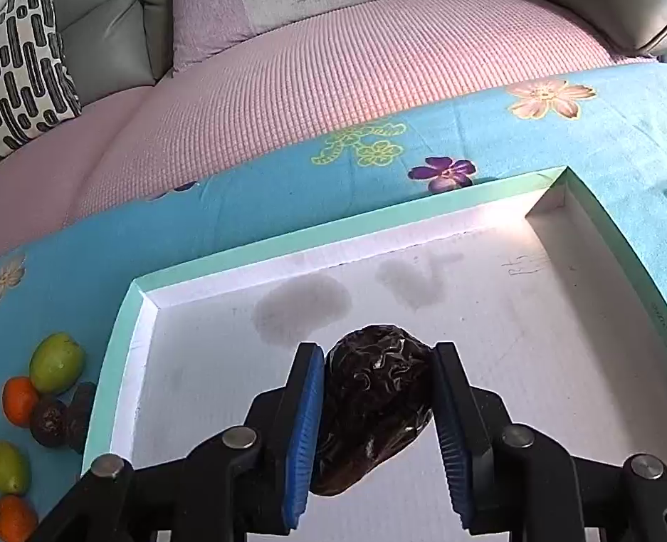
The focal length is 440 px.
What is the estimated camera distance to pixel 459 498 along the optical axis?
7.4cm

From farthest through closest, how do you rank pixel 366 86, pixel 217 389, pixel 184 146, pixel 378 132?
pixel 184 146 → pixel 366 86 → pixel 378 132 → pixel 217 389

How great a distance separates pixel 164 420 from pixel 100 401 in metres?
0.040

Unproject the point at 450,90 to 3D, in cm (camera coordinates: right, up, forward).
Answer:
(11.9, 18.6, 41.1)

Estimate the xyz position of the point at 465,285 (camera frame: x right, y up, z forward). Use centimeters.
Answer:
(7.2, -0.9, 23.1)

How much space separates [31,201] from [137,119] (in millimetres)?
221

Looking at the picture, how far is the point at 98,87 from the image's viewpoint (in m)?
0.845

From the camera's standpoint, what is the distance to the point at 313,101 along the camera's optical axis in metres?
0.445

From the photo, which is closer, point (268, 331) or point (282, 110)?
point (268, 331)

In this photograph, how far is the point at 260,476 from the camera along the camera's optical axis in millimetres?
75

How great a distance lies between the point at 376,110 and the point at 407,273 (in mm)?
238

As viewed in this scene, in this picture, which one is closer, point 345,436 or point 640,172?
point 345,436

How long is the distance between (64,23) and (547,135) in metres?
1.110

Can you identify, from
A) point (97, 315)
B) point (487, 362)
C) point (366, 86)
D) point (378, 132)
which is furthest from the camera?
point (366, 86)

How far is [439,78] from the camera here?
0.418m

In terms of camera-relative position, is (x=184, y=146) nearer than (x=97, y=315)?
No

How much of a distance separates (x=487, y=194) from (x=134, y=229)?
309 mm

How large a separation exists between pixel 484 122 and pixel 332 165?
0.129 metres

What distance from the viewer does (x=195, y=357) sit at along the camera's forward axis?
0.257m

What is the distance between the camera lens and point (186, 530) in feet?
0.186

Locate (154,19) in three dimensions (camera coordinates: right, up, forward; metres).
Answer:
(-0.421, 0.556, 0.810)

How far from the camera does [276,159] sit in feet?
1.240

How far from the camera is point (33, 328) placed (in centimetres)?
33.5
